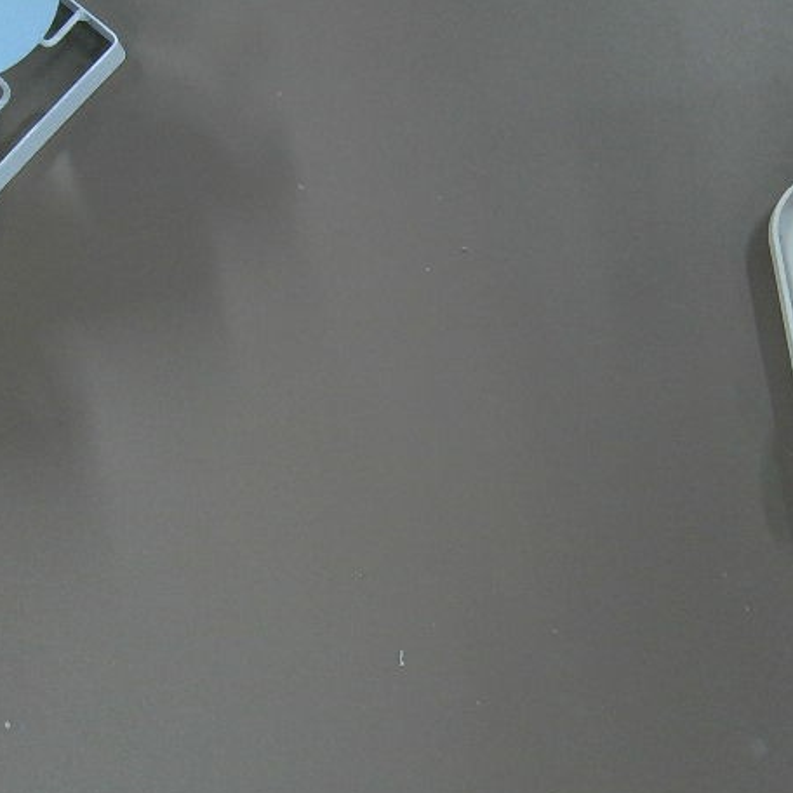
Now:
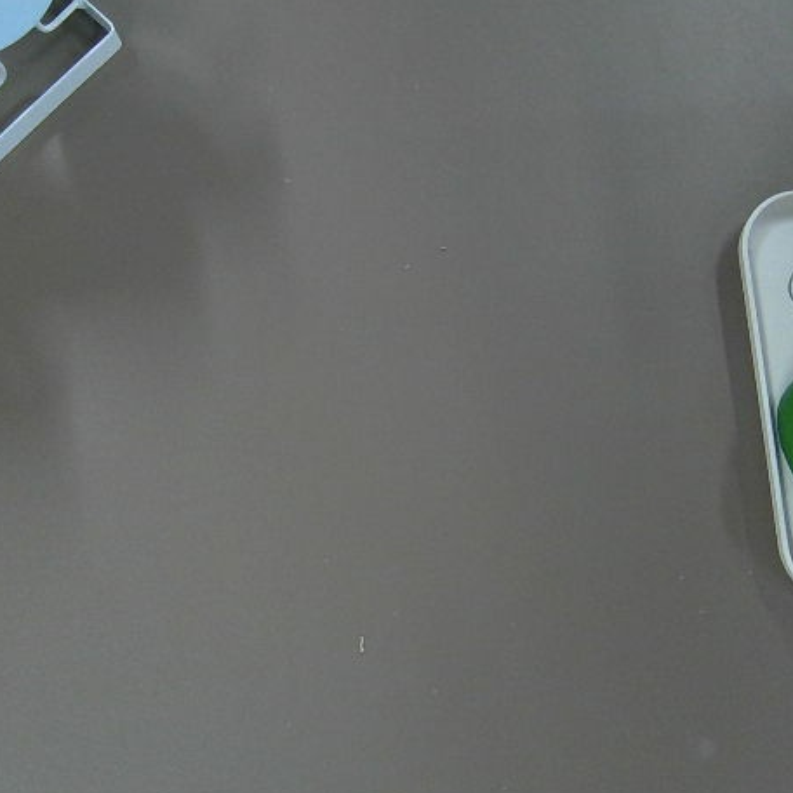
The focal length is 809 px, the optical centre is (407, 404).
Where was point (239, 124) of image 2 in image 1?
[249, 131]
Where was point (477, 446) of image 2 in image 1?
[509, 450]
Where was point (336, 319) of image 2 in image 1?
[359, 326]
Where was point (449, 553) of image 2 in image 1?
[486, 561]
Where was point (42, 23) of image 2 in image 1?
[45, 38]
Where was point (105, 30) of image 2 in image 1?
[108, 41]
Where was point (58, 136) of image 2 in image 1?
[66, 153]
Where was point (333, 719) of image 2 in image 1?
[375, 735]
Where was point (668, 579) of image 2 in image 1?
[711, 578]
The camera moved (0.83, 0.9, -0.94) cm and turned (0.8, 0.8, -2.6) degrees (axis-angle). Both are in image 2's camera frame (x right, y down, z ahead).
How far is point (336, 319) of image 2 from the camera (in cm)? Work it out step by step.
Match in image 1: (359, 326)
Lens distortion: small
With the camera's turn undone = (359, 326) rotated by (-0.8, -0.8, 2.6) degrees = (351, 335)
Disparity in y = 335 - 319 = 16 px
Pixels from centre = 335 - 404 = -69 px
Depth = (focal length × move down - pixels from centre × move ahead) / disparity = (809 × 0.9 - (-69) × (-0.94)) / 16 = (728.1 - 64.86) / 16 = 663.24 / 16 = 41.5 cm
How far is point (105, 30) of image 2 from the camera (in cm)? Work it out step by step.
Match in image 1: (108, 41)
Lens distortion: small
With the camera's turn undone = (108, 41) rotated by (-0.8, -0.8, 2.6) degrees = (114, 39)
Disparity in x = 114 - 105 = 9 px, too small to triangulate
Depth ≈ 42.9 cm
